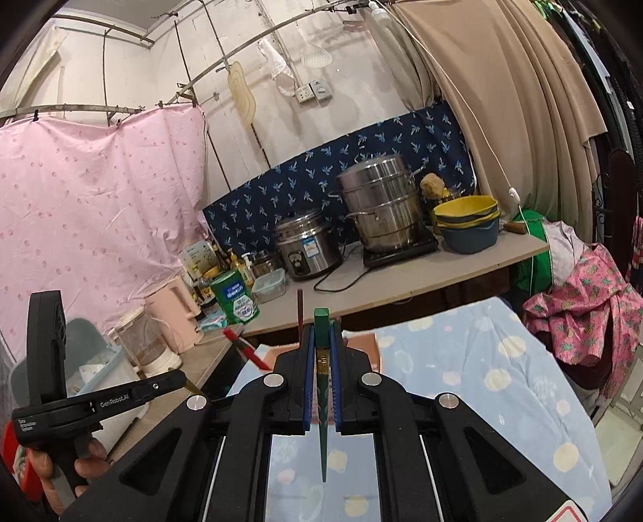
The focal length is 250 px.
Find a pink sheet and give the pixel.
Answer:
[92, 208]

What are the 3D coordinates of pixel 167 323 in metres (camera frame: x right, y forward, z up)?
(-0.538, 0.728, -0.185)

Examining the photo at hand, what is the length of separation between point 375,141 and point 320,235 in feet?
1.75

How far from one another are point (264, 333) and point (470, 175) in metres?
1.07

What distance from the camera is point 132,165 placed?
2.865 ft

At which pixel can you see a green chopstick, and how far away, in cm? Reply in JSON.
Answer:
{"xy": [322, 385], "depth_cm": 11.1}

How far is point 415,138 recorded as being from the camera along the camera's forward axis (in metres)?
1.01

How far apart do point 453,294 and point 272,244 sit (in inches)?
38.40

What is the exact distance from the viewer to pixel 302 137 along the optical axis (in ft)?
3.93

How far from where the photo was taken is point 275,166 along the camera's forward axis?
1278 millimetres

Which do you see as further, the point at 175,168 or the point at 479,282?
the point at 175,168

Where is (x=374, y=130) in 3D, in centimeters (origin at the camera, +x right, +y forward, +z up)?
(24.1, 103.0, 65.9)

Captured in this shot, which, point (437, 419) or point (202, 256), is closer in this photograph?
point (437, 419)

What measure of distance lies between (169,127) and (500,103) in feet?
5.45

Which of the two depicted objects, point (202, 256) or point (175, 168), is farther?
point (202, 256)

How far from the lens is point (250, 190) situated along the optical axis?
124.2 cm

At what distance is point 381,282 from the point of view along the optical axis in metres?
0.79

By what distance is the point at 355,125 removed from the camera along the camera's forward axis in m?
1.13

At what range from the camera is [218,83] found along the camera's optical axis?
1104 mm
